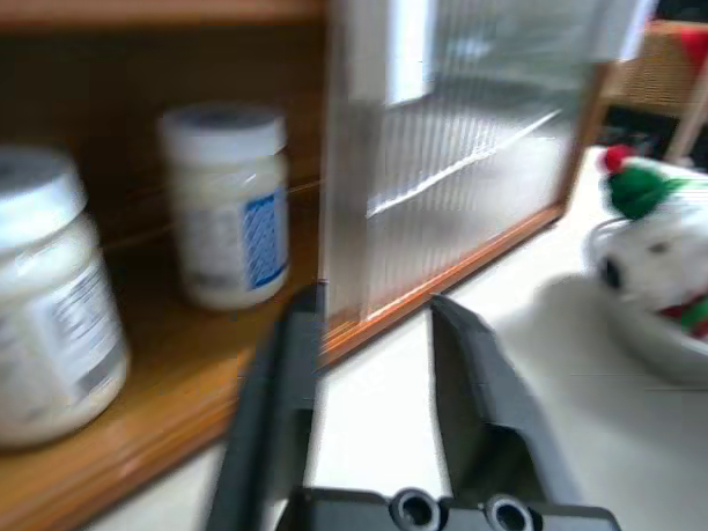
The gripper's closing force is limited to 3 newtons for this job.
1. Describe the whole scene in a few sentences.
A dark gripper reaches over a white surface toward a wooden cabinet with a ribbed, see-through door standing open. Two jars with white lids sit inside the cabinet on the left. On the right, a white plush toy with a green and red hat rests in a light-colored bowl.
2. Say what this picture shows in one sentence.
A gripper is in front of an open wooden cabinet holding two jars, with a plush toy in a bowl off to the right.
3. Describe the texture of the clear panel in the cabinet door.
The panel has fine vertical ridges running along it.
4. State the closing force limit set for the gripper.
The closing force limit is 3 newtons.
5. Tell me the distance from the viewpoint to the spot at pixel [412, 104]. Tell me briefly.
From the viewpoint of this photo, the spot at pixel [412, 104] is 16.9 cm away.
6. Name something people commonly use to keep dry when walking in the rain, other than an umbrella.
A raincoat
